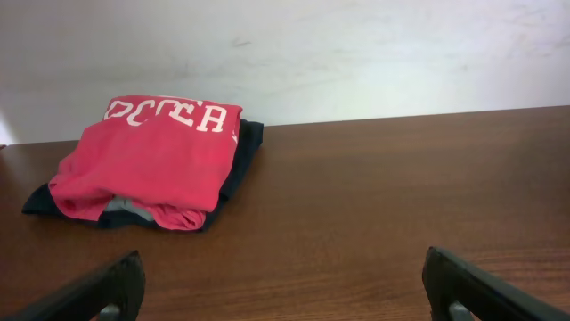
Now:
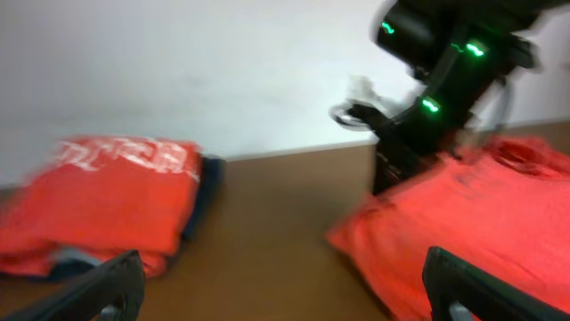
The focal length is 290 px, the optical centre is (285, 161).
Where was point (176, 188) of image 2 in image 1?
[218, 148]
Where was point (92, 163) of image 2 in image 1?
[135, 118]
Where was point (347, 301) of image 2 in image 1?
[388, 272]
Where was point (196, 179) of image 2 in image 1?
[236, 140]
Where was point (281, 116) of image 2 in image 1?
[323, 80]
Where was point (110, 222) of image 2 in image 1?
[156, 176]
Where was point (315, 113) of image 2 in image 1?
[359, 79]
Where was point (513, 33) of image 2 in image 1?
moved
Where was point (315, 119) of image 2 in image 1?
[359, 85]
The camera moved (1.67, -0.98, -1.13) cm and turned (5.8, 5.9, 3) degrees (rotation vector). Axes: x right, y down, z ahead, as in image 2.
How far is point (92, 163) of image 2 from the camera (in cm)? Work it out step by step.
Match in image 1: (135, 118)
Lens distortion: small
Without the rotation = (135, 118) rotated by (-5.8, -5.9, -3) degrees = (95, 155)
Parallax in y = 155 - 163 = -8 px, too small to triangulate
Estimated depth ~ 37.8 cm
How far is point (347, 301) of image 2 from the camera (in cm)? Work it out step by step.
Match in image 1: (388, 272)
Lens distortion: small
Without the rotation = (388, 272) rotated by (-5.8, -5.9, -3) degrees = (366, 298)
Parallax in x = 366 - 347 = 19 px
Pixels from centre = 366 - 285 = 81 px
Depth = (focal length * move right - pixels from centre * move ahead) / parallax = (290 * 1.67 - 81 * (-1.13)) / 19 = (484.3 - (-91.53)) / 19 = 575.83 / 19 = 30.3 cm
